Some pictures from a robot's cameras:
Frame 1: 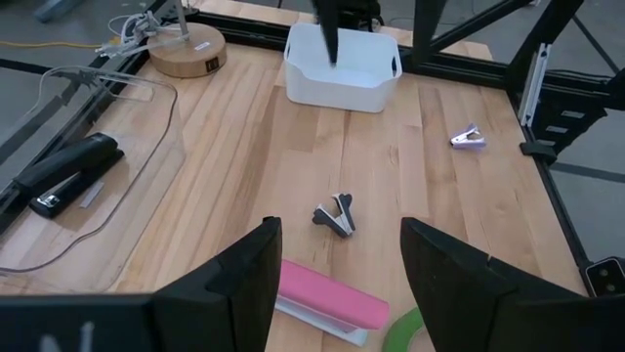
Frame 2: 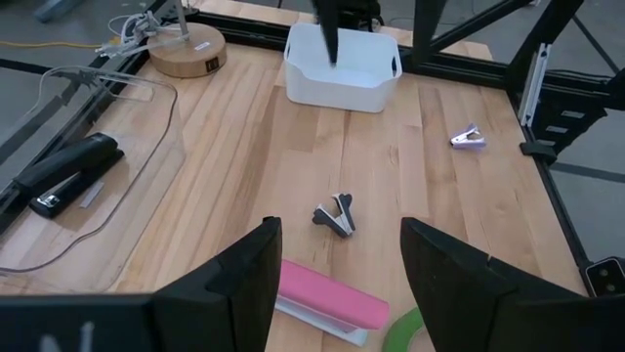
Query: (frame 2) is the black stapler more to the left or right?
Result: left
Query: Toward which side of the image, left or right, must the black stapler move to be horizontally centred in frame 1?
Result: right
